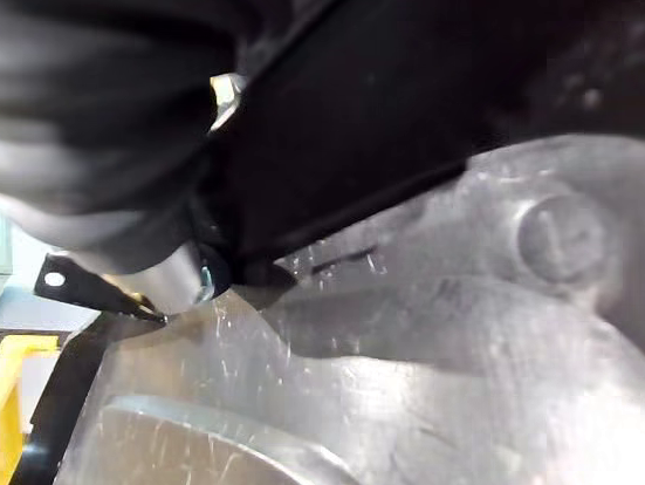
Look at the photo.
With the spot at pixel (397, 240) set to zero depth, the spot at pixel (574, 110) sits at -1.6 in.
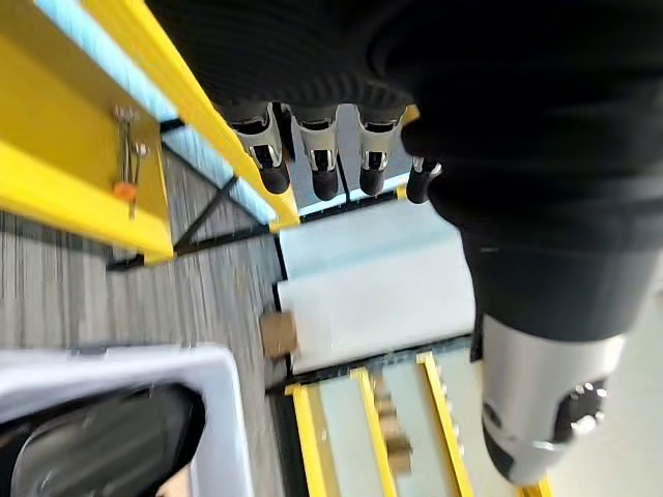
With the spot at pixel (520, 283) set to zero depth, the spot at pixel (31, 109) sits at 20.4 in.
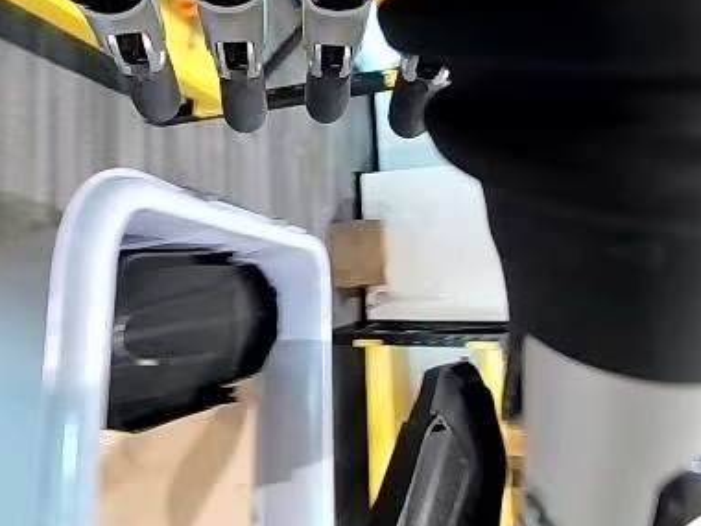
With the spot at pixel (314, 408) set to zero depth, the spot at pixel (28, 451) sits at -14.7 in.
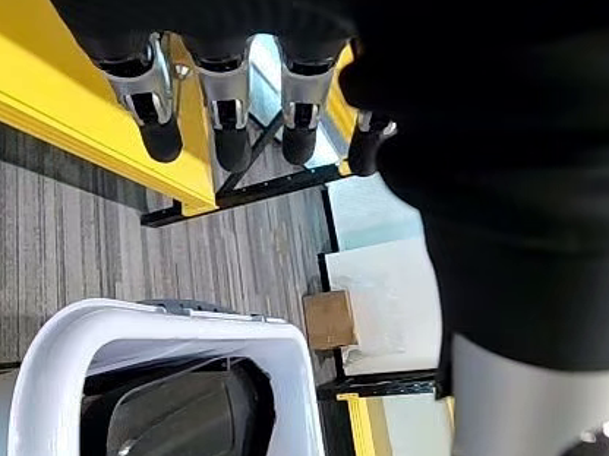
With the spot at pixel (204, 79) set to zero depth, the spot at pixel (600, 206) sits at -3.9 in.
